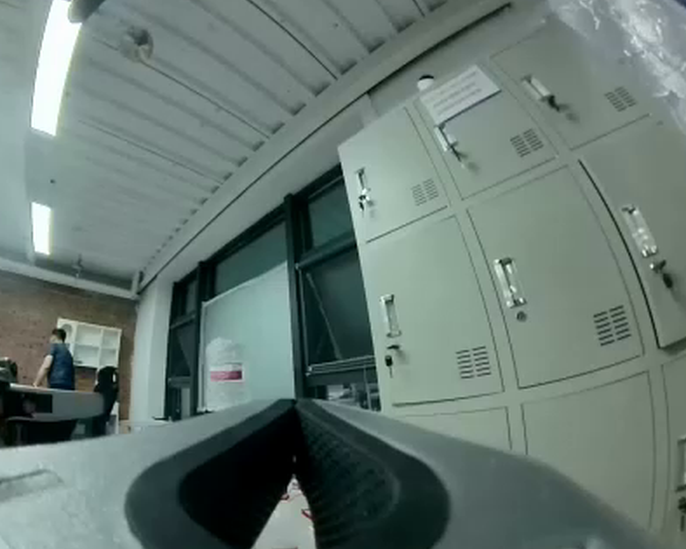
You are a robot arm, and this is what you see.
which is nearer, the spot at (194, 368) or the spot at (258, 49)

The spot at (258, 49)

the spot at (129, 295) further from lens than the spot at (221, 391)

Yes

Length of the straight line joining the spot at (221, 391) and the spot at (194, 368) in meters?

1.69 metres

